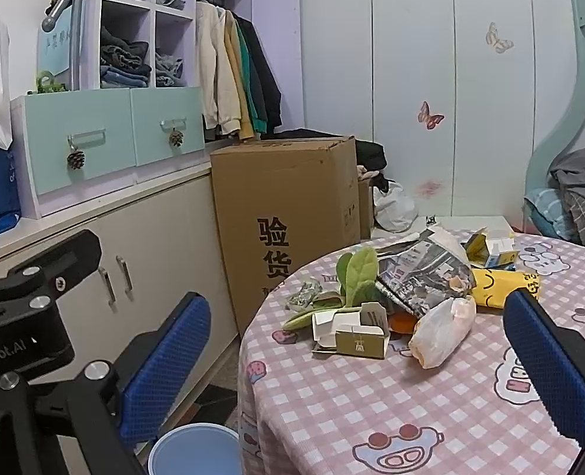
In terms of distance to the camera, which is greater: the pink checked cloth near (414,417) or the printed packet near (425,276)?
printed packet

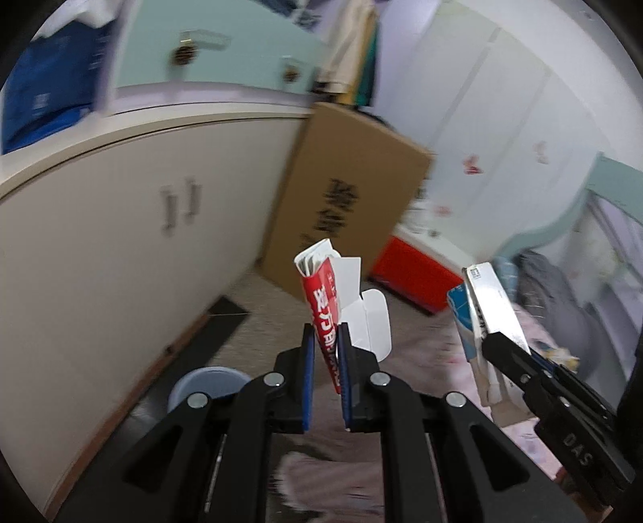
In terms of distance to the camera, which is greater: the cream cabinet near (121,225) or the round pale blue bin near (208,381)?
round pale blue bin

